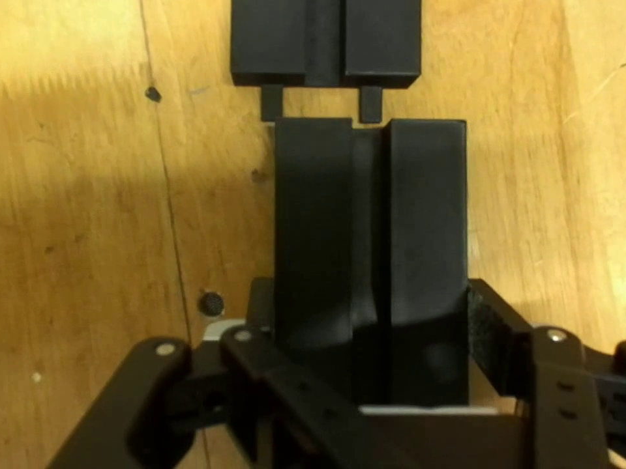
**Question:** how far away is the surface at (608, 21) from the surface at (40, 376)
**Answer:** 24.2 cm

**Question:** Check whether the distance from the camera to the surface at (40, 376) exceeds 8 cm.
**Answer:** Yes

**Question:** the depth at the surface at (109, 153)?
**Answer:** 16.5 cm

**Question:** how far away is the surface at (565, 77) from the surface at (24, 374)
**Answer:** 22.1 cm

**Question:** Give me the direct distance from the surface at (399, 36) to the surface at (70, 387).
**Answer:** 16.7 cm

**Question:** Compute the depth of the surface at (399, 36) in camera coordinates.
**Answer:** 16.8 cm

